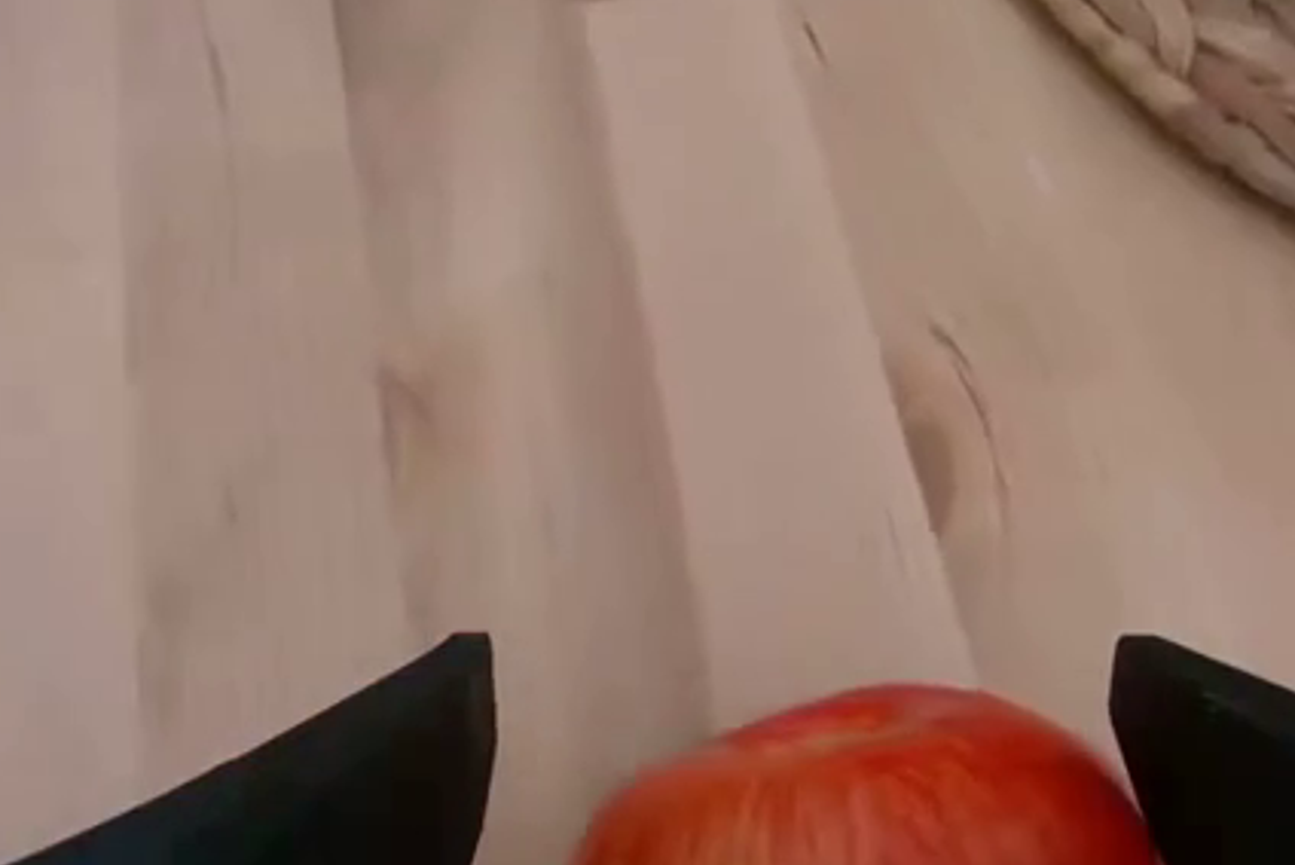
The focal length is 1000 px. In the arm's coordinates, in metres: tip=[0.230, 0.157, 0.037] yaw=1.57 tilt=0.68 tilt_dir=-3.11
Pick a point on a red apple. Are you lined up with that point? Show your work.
Red apple: pixel (887, 860)
Spot straight below the gripper: (801, 725)
Gap right in the picture ≈ 0.005 m
Gap up in the picture ≈ -0.019 m
Picture right, in the arm's axes = (cos(yaw), sin(yaw)) = (cos(1.57), sin(1.57)) = (0.001, 1.000)
Picture up, in the arm's axes = (-sin(yaw), cos(yaw)) = (-1.000, 0.001)
Move = gap right * picture right + gap up * picture up = 0.005 * (0.001, 1.000) + (-0.019) * (-1.000, 0.001) = (0.019, 0.005) m
Target = tip + move = (0.230, 0.157) + (0.019, 0.005) = (0.249, 0.162) m
Length of the move = sqrt(0.019^2 + 0.005^2) = 0.01965 m
Lined up (within 0.02 m)? 0.01965 < 0.02, so yes
